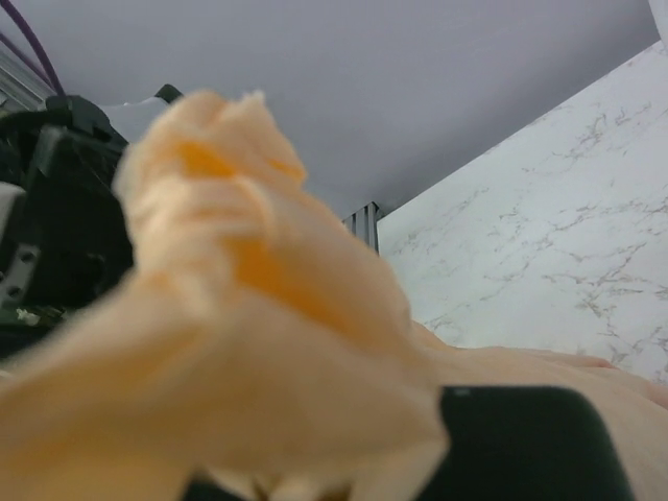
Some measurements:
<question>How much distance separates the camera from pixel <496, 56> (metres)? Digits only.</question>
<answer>0.619</answer>
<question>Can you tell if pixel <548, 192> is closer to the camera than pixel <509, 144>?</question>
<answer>Yes.</answer>
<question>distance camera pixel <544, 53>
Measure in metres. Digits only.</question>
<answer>0.612</answer>
